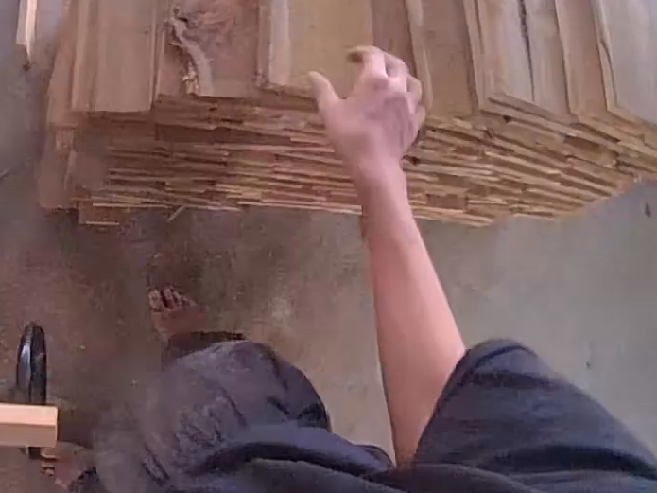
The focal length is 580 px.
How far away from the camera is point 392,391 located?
1.541ft

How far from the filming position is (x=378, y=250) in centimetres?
49.7

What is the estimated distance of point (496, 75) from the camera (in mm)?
676

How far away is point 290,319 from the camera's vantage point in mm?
1472

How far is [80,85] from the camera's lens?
670 mm

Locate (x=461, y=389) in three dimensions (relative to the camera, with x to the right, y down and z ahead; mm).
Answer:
(89, 88, 360)

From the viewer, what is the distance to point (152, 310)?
134.5cm

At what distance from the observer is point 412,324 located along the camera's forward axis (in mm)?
479

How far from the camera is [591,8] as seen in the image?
2.411ft

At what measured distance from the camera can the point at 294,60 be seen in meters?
0.660
